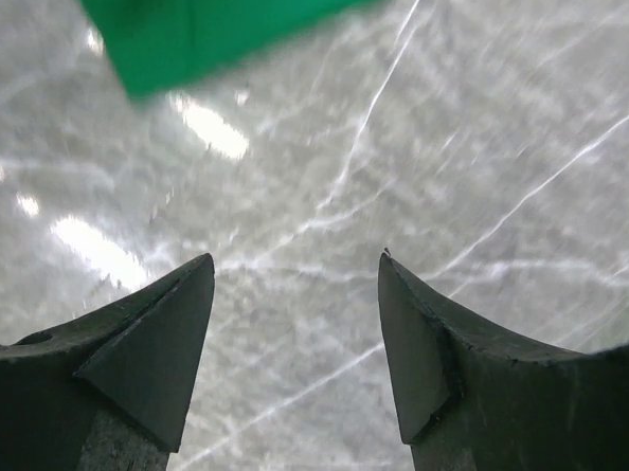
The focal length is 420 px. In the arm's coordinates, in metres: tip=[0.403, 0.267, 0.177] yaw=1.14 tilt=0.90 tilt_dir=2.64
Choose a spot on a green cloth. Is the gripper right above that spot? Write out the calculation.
Green cloth: pixel (172, 21)
Going straight down, the gripper lands at: (283, 244)
Offset right in the image ≈ -0.079 m
Offset up in the image ≈ 0.156 m
Image right, in the arm's axes = (cos(yaw), sin(yaw)) = (cos(1.14), sin(1.14)) = (0.418, 0.909)
Image up, in the arm's axes = (-sin(yaw), cos(yaw)) = (-0.909, 0.418)
Move = offset right × image right + offset up × image up = -0.079 × (0.418, 0.909) + 0.156 × (-0.909, 0.418) = (-0.175, -0.007) m
Target = tip + move = (0.403, 0.267) + (-0.175, -0.007) = (0.228, 0.260) m
Distance to move = √((-0.175)² + (-0.007)²) = 0.175 m
Lined up (within 0.02 m)? 0.175 ≥ 0.02, so no
